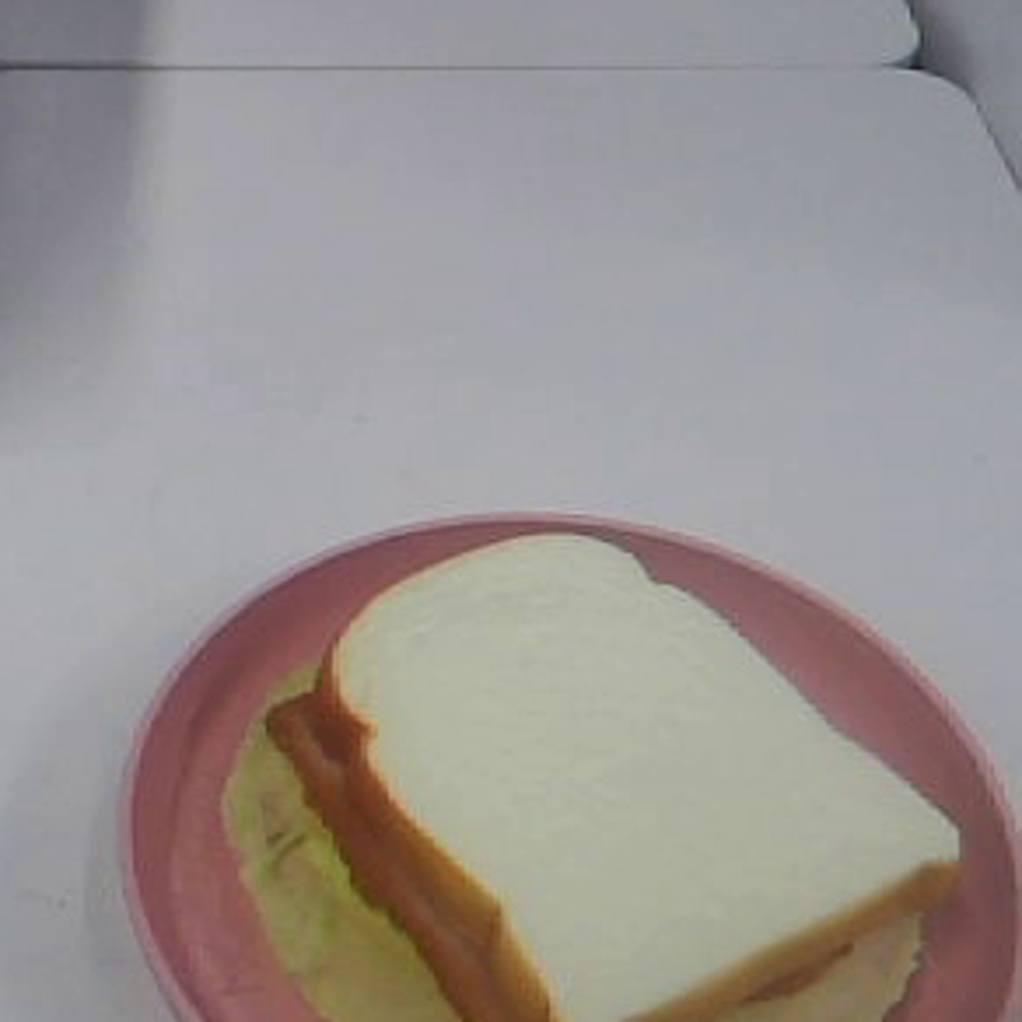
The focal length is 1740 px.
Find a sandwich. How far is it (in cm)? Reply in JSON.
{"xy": [628, 848], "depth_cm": 37.5}
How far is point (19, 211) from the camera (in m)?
0.63
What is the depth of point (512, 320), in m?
0.59
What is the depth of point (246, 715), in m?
0.45
